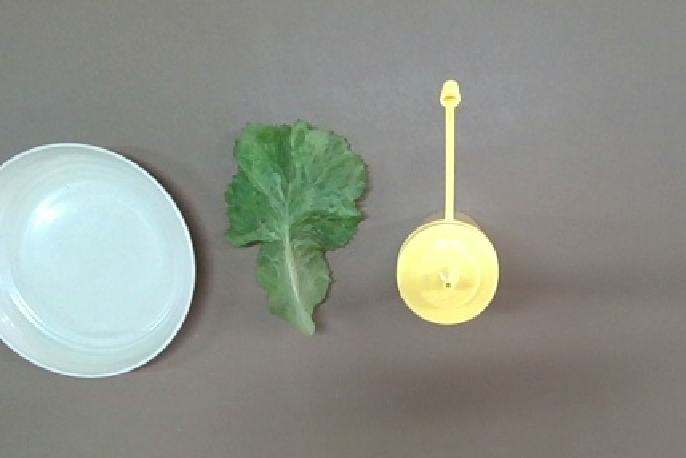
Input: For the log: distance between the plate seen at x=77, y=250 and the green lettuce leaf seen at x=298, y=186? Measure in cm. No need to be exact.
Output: 21 cm
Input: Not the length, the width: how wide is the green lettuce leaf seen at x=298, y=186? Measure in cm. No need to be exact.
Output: 11 cm
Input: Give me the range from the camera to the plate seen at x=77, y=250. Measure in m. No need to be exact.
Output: 0.53 m
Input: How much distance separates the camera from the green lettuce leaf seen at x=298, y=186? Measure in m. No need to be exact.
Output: 0.51 m
